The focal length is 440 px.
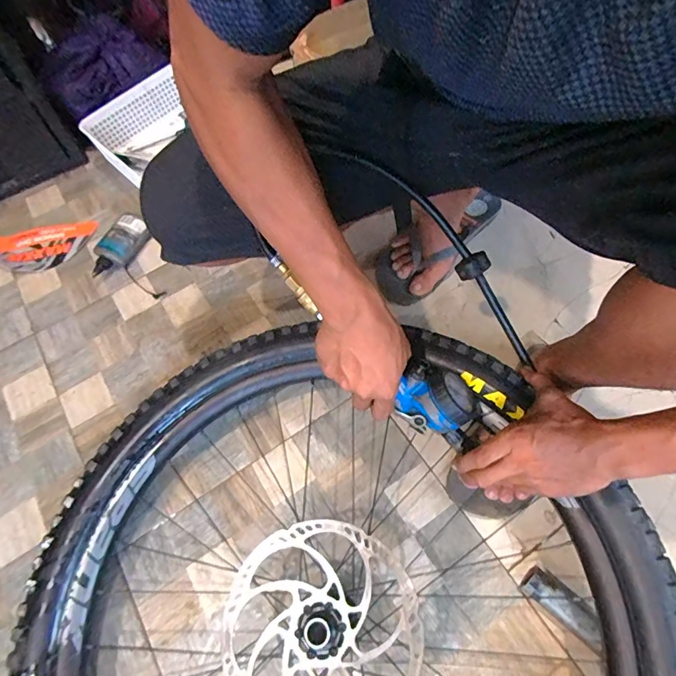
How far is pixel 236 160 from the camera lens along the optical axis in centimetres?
35.2

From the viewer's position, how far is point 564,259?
0.713m

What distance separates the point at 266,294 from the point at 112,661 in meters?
0.529

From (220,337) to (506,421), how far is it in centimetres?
45.2

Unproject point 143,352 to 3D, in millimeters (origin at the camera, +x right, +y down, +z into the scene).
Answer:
(-310, 25, 715)

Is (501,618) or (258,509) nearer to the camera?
(501,618)

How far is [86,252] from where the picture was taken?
0.821m

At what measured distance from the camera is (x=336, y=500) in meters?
0.576

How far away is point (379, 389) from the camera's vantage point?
0.441 metres

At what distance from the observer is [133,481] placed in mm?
548

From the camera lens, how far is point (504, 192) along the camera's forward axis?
19.72 inches

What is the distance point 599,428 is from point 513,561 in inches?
8.65

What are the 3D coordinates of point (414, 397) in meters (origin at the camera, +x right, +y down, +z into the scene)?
(0.084, 0.066, 0.470)

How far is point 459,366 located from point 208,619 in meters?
0.429

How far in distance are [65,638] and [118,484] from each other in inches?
6.43

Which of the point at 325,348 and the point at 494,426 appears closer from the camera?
the point at 325,348

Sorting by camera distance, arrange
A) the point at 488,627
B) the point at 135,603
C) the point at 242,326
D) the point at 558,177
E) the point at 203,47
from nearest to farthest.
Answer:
the point at 203,47 < the point at 558,177 < the point at 488,627 < the point at 135,603 < the point at 242,326

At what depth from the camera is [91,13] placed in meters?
0.957

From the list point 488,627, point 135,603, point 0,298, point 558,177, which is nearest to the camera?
point 558,177

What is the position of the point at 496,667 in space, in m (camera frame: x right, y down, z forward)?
(0.177, 0.368, 0.469)

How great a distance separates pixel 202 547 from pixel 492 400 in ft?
1.357

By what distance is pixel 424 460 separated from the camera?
23.32 inches
